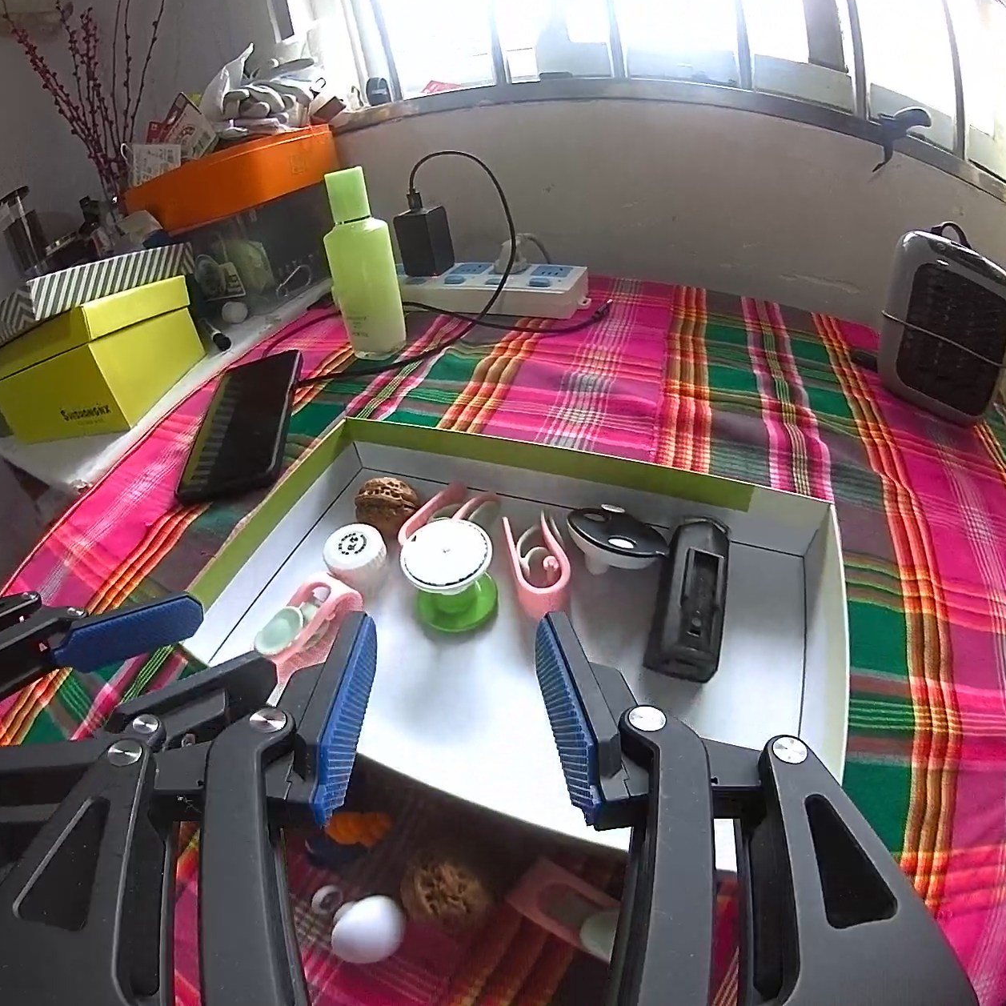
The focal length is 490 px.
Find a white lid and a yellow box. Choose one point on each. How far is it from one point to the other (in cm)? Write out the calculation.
White lid: at (443, 556), depth ~ 18.0 cm
Yellow box: at (87, 371), depth ~ 34.8 cm
Gap across the image ~ 35.6 cm
Depth gap = 34.8 - 18.0 = 16.8 cm
Distance = sqrt(gap across the image**2 + depth gap**2) = sqrt(35.6**2 + 16.8**2) = 39.4 cm
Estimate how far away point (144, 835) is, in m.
0.051
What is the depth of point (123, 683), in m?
0.195
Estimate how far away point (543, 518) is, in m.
0.204
